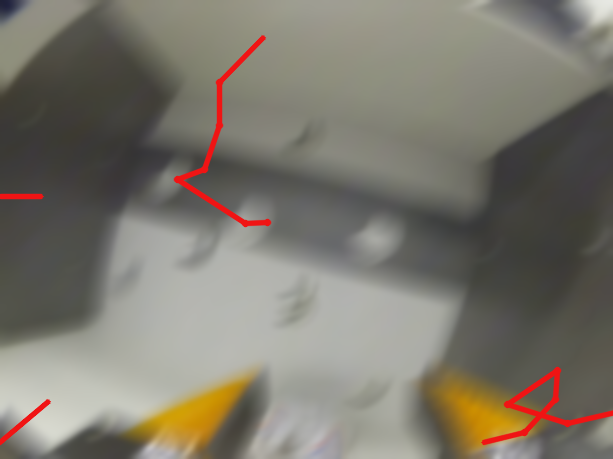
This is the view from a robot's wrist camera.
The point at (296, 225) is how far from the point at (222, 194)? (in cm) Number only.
11.3
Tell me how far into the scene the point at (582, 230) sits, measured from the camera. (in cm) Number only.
14.9
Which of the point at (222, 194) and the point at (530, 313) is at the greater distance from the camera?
point at (222, 194)
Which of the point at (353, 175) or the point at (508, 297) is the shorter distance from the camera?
point at (508, 297)
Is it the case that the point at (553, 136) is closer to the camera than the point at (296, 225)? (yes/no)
yes
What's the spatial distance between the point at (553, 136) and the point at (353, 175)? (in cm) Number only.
25.4
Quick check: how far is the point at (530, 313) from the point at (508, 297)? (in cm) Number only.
4.3
